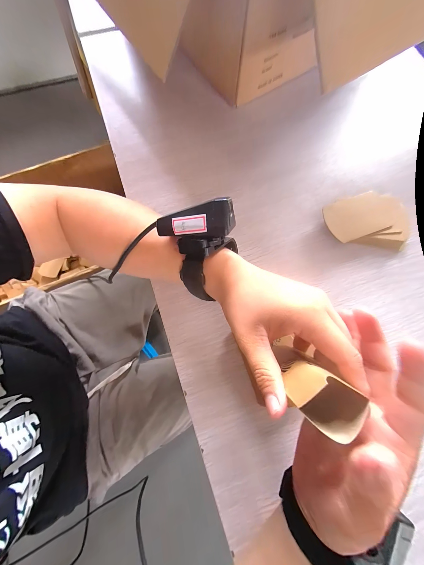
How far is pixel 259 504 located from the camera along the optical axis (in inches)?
9.09

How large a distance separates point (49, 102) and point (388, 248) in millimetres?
2070

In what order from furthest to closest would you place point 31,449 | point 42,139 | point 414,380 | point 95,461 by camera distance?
point 42,139
point 95,461
point 31,449
point 414,380

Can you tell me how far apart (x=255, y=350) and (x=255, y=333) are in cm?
1.4

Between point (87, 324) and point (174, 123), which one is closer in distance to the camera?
point (174, 123)

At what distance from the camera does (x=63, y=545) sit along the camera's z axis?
0.439 meters

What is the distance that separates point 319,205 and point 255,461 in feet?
1.141

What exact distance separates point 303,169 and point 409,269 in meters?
0.211

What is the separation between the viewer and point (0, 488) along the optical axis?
0.689 feet

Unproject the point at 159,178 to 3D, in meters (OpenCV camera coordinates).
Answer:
(-0.084, -0.167, 0.340)

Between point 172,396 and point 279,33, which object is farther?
point 172,396

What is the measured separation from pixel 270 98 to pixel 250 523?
60.4 centimetres

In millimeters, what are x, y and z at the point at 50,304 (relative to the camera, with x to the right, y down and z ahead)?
(-345, 47, 453)

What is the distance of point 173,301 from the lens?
28.2cm

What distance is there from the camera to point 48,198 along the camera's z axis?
244 millimetres

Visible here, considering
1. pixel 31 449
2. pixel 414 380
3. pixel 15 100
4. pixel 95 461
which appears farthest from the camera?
pixel 15 100

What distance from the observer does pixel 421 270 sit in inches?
11.92

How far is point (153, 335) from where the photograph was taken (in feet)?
3.062

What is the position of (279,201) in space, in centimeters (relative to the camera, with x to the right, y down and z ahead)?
(10.0, -12.0, 31.4)

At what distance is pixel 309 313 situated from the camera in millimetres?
154

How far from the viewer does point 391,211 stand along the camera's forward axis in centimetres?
29.8

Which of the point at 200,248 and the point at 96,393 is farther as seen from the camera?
the point at 96,393

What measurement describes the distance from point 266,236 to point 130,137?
27.3 cm
